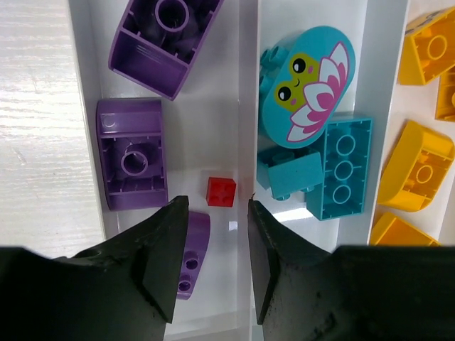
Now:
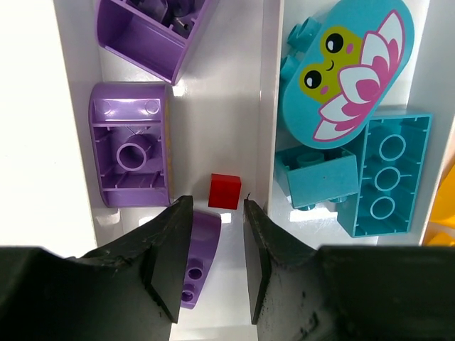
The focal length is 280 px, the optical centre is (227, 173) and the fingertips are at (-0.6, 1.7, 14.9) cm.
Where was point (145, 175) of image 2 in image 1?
[143, 180]
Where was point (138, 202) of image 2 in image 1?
[140, 203]
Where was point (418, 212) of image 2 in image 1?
[368, 196]
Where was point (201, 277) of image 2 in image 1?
[197, 267]
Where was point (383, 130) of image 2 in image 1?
[338, 131]
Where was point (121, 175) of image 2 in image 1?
[122, 181]
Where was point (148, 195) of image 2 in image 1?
[150, 197]
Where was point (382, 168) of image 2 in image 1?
[339, 162]
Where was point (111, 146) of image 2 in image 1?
[113, 155]
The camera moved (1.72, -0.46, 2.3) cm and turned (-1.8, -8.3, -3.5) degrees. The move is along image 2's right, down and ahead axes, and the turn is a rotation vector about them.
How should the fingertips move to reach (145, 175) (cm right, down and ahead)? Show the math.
Same point in image 1: (143, 180)
Lens distortion: small
Without the rotation = (143, 180) rotated by (1.8, 8.3, 3.5) degrees = (186, 167)
Disparity in x = 186 - 145 = 41 px
Pixels from centre = 186 - 227 = -41 px
Depth = (focal length * move right - pixels from centre * move ahead) / disparity = (280 * 1.72 - (-41) * 2.3) / 41 = (481.6 - (-94.3)) / 41 = 575.9 / 41 = 14.0 cm
Right of the camera = (x - centre x) * depth / focal length = (145 - 227) * 14.0 / 280 = -4.1 cm
Down from the camera = (y - centre y) * depth / focal length = (175 - 173) * 14.0 / 280 = 0.1 cm
From the fingertips = (right, down, depth) - fingertips = (-4.1, 0.1, 14.0) - (-0.6, 1.7, 14.9) = (-3.5, -1.6, -0.9) cm
Between the fingers? maybe
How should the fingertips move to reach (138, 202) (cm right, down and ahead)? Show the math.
Same point in image 1: (140, 203)
Lens distortion: small
Without the rotation = (140, 203) rotated by (1.8, 8.3, 3.5) degrees = (182, 189)
Disparity in x = 182 - 138 = 44 px
Pixels from centre = 182 - 227 = -45 px
Depth = (focal length * move right - pixels from centre * move ahead) / disparity = (280 * 1.72 - (-45) * 2.3) / 44 = (481.6 - (-103.5)) / 44 = 585.1 / 44 = 13.3 cm
Right of the camera = (x - centre x) * depth / focal length = (138 - 227) * 13.3 / 280 = -4.2 cm
Down from the camera = (y - centre y) * depth / focal length = (202 - 173) * 13.3 / 280 = 1.4 cm
From the fingertips = (right, down, depth) - fingertips = (-4.2, 1.4, 13.3) - (-0.6, 1.7, 14.9) = (-3.6, -0.3, -1.6) cm
Between the fingers? maybe
